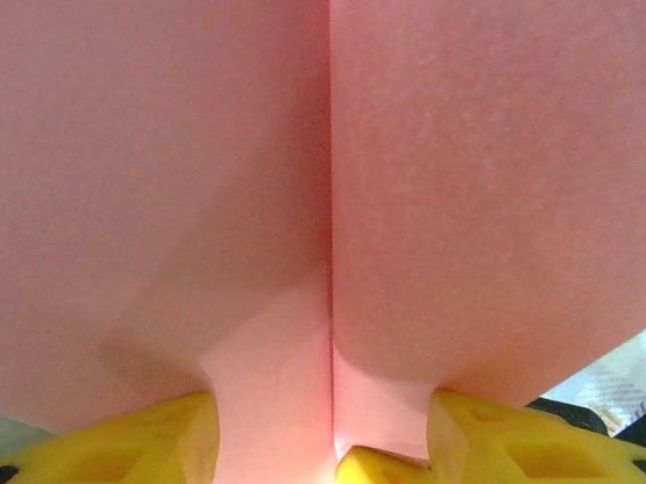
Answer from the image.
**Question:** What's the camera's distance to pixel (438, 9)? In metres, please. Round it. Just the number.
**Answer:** 0.07

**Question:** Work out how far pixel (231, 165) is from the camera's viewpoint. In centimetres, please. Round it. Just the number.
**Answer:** 7

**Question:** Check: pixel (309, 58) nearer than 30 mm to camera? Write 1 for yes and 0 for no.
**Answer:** 0

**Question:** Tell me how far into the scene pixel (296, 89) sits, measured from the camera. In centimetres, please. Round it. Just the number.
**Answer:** 7

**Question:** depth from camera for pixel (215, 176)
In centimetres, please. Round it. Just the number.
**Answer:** 7

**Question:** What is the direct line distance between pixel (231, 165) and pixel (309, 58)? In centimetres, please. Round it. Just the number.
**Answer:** 2

